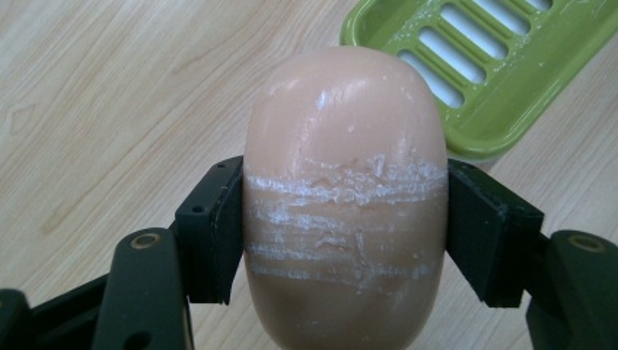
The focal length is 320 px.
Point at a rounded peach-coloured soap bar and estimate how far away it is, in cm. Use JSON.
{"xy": [346, 188], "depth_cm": 6.9}
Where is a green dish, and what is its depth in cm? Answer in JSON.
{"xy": [535, 47], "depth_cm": 15.7}
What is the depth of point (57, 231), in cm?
17.8
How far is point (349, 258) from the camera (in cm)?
7.0
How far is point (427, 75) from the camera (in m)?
0.166
